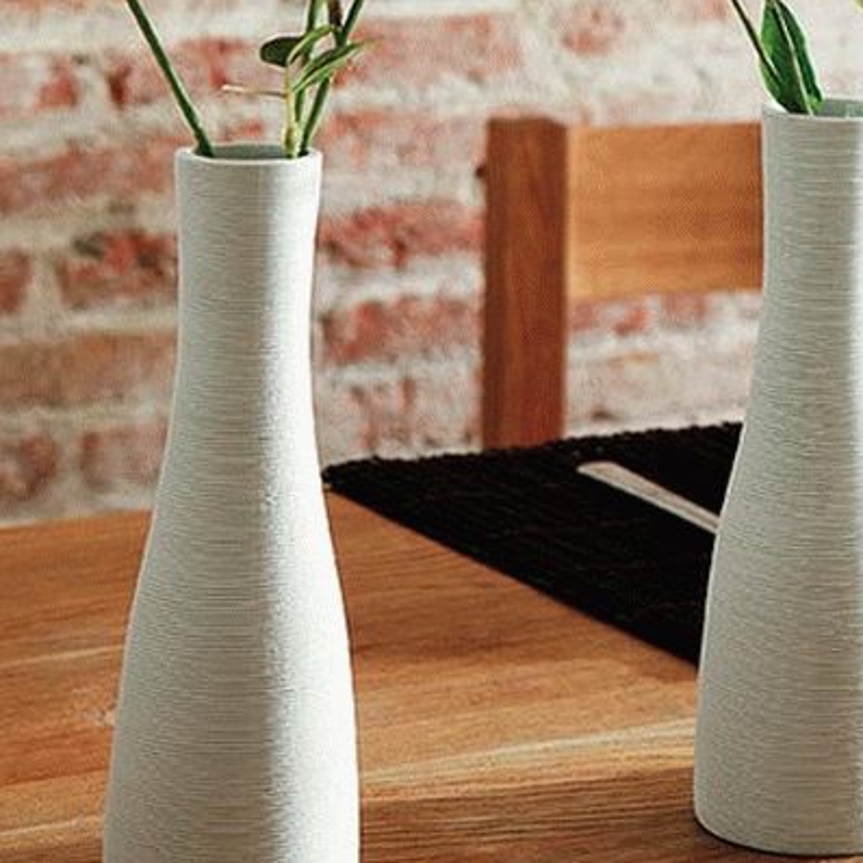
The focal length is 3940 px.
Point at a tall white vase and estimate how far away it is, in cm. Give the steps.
Position in the image: (820, 532)
Endpoints: (807, 851), (833, 102)
Size in the image = sqrt((833 - 807)**2 + (851 - 102)**2) = 749 px
True size ~ 29.7 cm
Depth = focal length * true size / size in the image = 3940 * 29.7 / 749 = 156.2 cm
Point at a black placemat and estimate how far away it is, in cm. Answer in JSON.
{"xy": [658, 543], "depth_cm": 194.7}
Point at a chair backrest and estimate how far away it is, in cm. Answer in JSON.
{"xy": [716, 228], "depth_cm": 247.2}
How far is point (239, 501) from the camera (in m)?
1.47
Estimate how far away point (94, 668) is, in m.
1.78
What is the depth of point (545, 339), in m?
2.43
